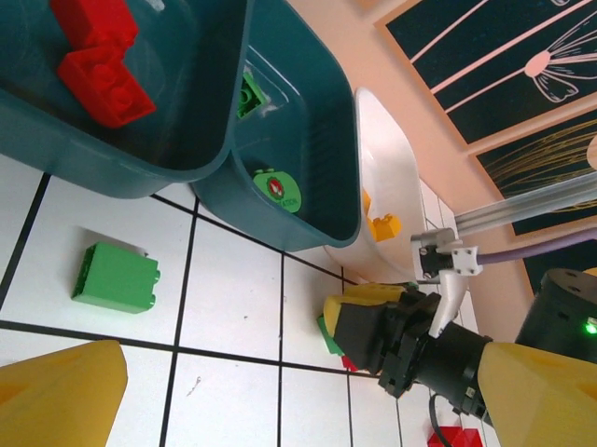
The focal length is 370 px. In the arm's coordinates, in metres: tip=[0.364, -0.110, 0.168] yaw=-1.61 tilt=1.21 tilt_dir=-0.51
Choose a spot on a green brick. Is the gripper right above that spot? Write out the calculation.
Green brick: pixel (117, 279)
Where the gripper would land: (54, 396)
Gap right in the image ≈ 0.008 m
Gap up in the image ≈ 0.060 m
Image right, in the arm's axes = (cos(yaw), sin(yaw)) = (cos(-1.61), sin(-1.61)) = (-0.039, -0.999)
Image up, in the arm's axes = (-sin(yaw), cos(yaw)) = (0.999, -0.039)
Move = gap right × image right + gap up × image up = 0.008 × (-0.039, -0.999) + 0.060 × (0.999, -0.039) = (0.060, -0.010) m
New position = tip + move = (0.364, -0.110) + (0.060, -0.010) = (0.424, -0.120) m
Distance to move = √(0.060² + (-0.010)²) = 0.061 m
Lined up (within 0.02 m)? 0.061 ≥ 0.02, so no
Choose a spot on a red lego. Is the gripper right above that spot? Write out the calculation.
Red lego: pixel (94, 74)
Where the gripper would land: (54, 396)
Gap right in the image ≈ -0.043 m (measured parallel to the ground, though from here the point appears right of the landing spot)
Gap up in the image ≈ 0.175 m
Image right, in the arm's axes = (cos(yaw), sin(yaw)) = (cos(-1.61), sin(-1.61)) = (-0.039, -0.999)
Image up, in the arm's axes = (-sin(yaw), cos(yaw)) = (0.999, -0.039)
Move = gap right × image right + gap up × image up = -0.043 × (-0.039, -0.999) + 0.175 × (0.999, -0.039) = (0.177, 0.036) m
New position = tip + move = (0.364, -0.110) + (0.177, 0.036) = (0.541, -0.074) m
Distance to move = √(0.177² + 0.036²) = 0.181 m
Lined up (within 0.02 m)? 0.181 ≥ 0.02, so no
